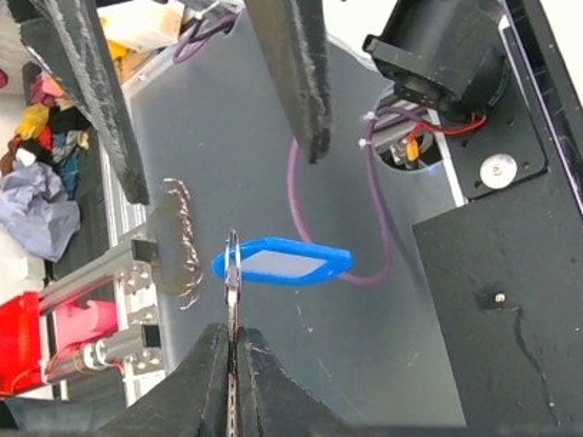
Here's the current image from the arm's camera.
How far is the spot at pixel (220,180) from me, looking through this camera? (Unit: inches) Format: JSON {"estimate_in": 28}
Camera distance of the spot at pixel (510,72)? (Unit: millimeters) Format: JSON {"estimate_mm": 505}
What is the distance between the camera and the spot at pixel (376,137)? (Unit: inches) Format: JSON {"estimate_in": 23}
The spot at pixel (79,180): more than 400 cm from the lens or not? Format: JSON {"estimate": false}
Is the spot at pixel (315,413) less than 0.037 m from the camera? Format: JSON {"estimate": false}
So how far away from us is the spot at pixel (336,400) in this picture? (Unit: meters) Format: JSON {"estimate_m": 0.55}
